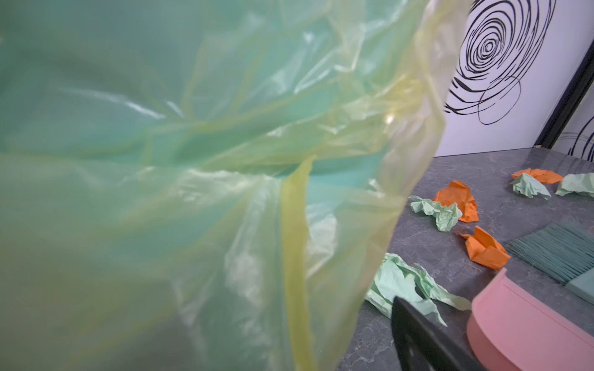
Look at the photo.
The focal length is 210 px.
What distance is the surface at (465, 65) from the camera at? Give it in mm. 508 mm.
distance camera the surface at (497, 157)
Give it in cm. 55.6 cm.
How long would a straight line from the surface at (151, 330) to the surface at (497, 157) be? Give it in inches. 30.7 in.
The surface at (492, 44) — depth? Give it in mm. 492 mm.
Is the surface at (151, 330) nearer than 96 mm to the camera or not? No.
